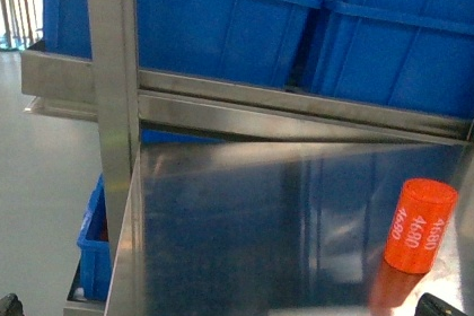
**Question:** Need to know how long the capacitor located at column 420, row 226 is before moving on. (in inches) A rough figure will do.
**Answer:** Approximately 4 in.

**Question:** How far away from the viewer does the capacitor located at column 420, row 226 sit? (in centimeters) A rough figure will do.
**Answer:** Approximately 42 cm.

